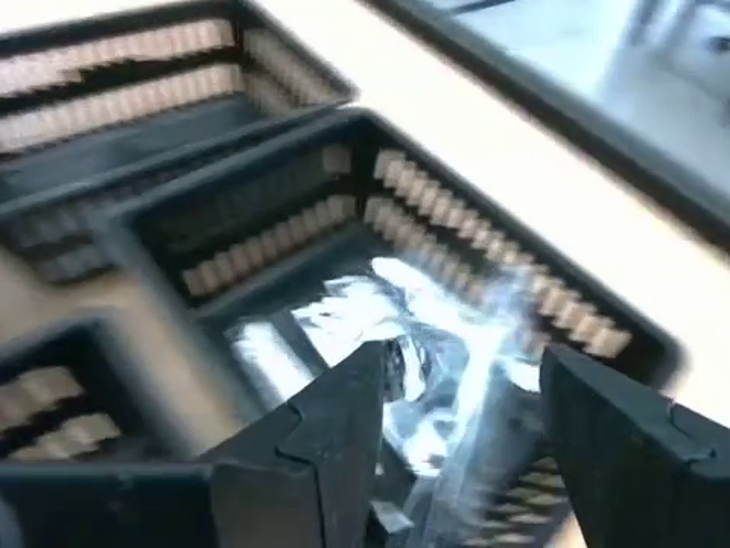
Depth-wise, which is further back, point 412,204 or point 133,507?
=> point 412,204
Work out which of point 201,64 and point 469,267 is closer to the camera.
=> point 469,267
Compare the depth of point 460,501 and point 656,500; which is closer to the camera?
=> point 656,500
Is point 508,364 less than 30 centimetres from the camera?
=> yep
